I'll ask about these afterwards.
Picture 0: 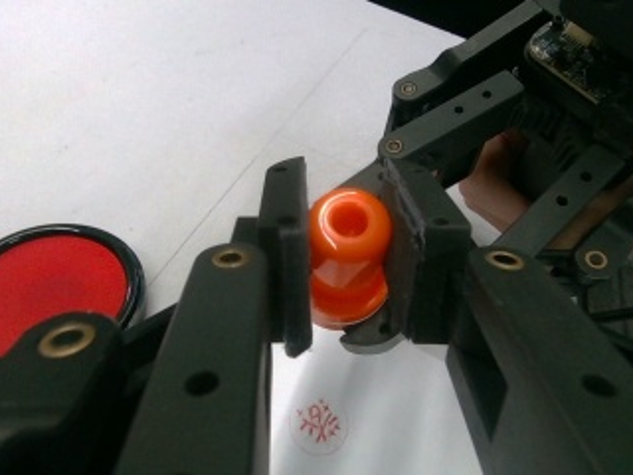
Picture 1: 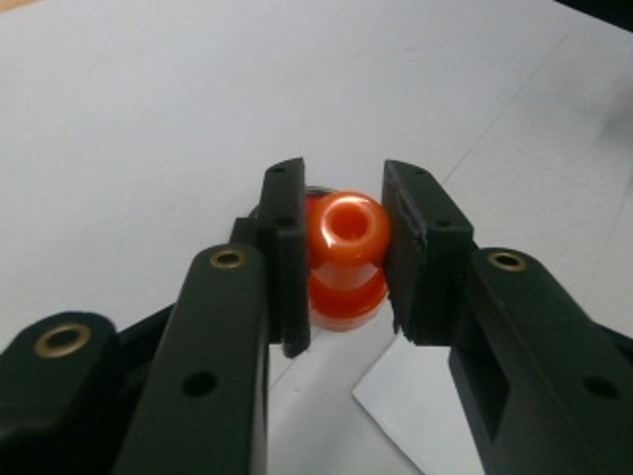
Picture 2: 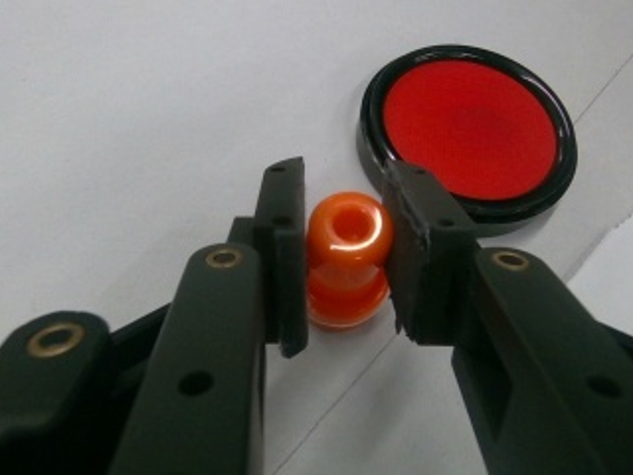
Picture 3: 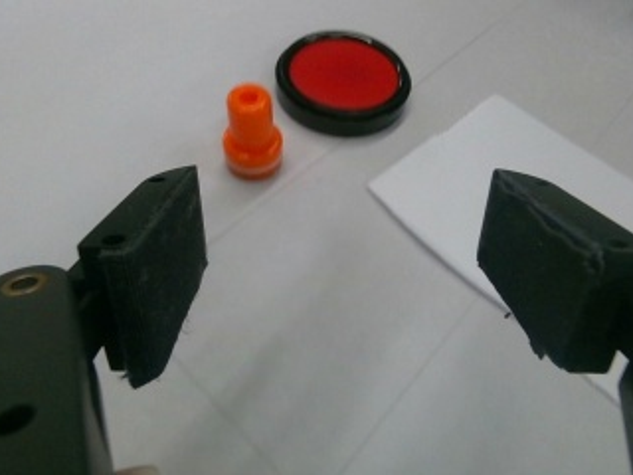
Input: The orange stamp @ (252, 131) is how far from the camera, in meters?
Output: Close to 0.173 metres.
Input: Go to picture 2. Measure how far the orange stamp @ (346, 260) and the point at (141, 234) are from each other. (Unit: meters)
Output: Around 0.064 metres.
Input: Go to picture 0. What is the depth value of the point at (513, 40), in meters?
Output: Approximately 0.138 metres.
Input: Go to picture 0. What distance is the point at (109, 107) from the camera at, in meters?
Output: Looks like 0.251 metres.
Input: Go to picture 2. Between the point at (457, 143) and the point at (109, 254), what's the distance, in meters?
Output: Close to 0.106 metres.
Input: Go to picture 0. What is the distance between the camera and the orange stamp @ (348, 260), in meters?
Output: 0.097 metres.
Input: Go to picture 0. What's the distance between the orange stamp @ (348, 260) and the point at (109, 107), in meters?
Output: About 0.217 metres, straight-line.
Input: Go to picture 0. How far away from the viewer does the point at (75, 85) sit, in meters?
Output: Somewhere near 0.257 metres.
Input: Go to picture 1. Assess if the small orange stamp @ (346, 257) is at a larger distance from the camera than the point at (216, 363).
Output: yep
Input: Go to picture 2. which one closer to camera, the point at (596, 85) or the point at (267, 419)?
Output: The nearer one is the point at (267, 419).
